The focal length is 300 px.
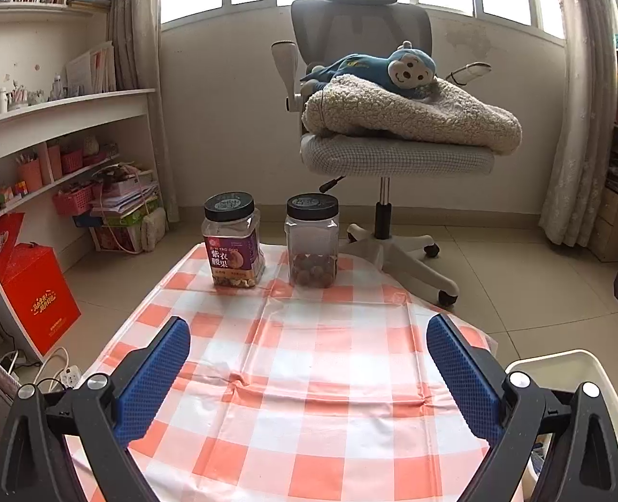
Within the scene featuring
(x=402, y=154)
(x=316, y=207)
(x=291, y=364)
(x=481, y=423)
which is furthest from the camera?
(x=402, y=154)

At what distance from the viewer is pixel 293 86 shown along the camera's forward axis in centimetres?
79.4

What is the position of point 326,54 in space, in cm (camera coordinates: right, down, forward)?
(6.2, -66.6, 84.2)

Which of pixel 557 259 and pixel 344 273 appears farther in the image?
pixel 557 259

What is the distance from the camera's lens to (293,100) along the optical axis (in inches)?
33.81

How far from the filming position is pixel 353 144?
22.12 inches

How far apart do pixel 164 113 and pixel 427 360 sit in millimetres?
1513

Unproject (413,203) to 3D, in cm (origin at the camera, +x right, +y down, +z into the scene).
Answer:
(51.6, -23.1, 137.2)

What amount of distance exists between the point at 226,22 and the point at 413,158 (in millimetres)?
1158

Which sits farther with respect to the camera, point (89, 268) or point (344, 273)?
point (89, 268)

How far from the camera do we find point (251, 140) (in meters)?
1.300

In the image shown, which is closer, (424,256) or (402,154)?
(402,154)

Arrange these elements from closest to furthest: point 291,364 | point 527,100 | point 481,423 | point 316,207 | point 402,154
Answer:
point 481,423
point 291,364
point 316,207
point 402,154
point 527,100

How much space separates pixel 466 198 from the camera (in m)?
1.318

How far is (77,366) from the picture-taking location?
63.5cm

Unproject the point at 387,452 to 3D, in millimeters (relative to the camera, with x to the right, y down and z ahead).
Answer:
(90, 232, 272)

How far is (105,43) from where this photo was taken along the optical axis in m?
0.906

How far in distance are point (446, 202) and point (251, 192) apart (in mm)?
976

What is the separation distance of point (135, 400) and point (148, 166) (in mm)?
1501

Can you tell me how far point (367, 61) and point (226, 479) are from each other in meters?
0.835

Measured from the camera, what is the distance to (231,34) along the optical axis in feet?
3.456

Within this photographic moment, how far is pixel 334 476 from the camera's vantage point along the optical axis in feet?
0.820

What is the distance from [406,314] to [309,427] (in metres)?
0.255
